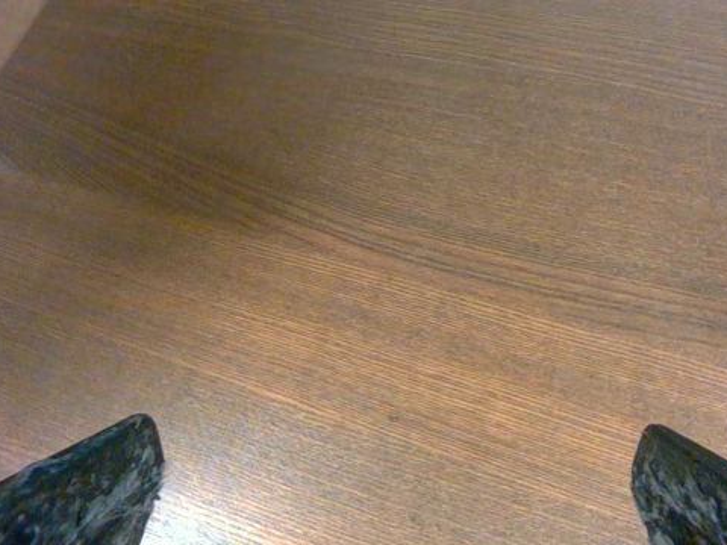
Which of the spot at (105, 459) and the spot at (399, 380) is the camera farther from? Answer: spot at (399, 380)
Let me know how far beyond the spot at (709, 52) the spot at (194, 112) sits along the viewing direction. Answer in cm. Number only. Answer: 8.3
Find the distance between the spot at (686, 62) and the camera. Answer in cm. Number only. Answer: 33.2
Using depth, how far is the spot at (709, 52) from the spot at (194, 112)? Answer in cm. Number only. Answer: 39.6
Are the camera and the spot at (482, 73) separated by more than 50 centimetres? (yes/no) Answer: No
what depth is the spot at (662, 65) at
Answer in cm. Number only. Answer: 33.6
